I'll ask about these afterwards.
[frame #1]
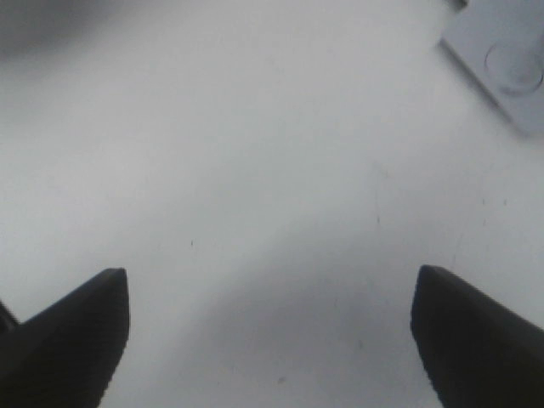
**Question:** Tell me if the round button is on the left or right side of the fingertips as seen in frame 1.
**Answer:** right

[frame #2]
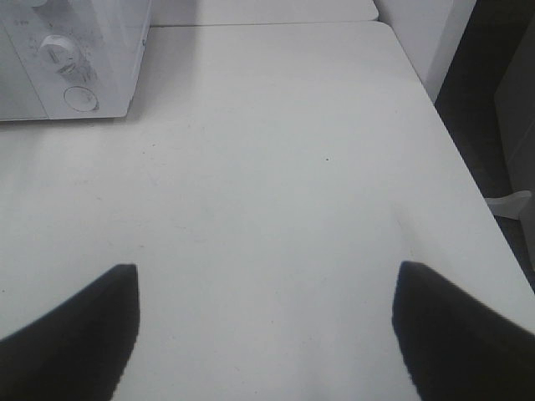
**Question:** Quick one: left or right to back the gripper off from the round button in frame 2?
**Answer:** right

